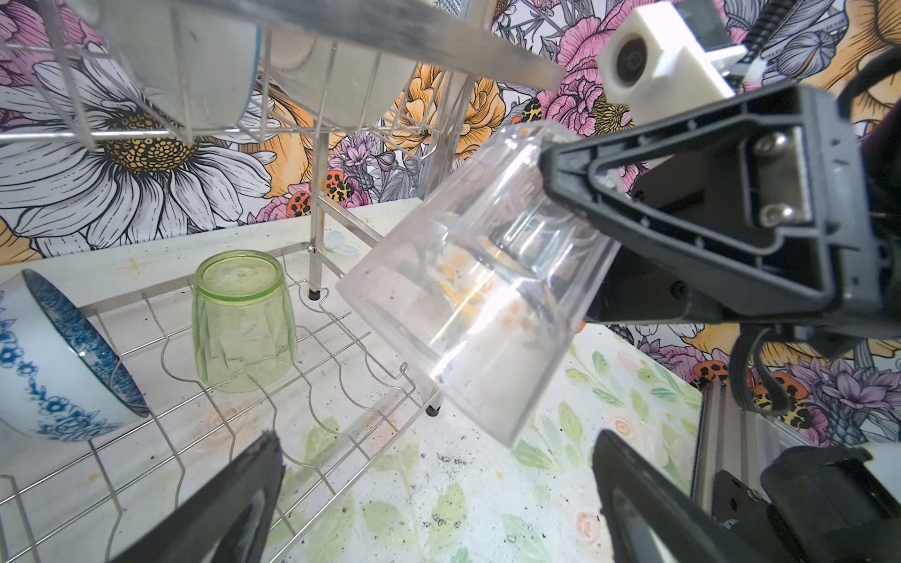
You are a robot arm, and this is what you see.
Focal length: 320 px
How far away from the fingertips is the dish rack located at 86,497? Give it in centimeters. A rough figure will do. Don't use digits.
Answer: Thirty-two centimetres
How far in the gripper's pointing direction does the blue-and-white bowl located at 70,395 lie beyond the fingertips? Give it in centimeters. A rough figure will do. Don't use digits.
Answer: Seven centimetres
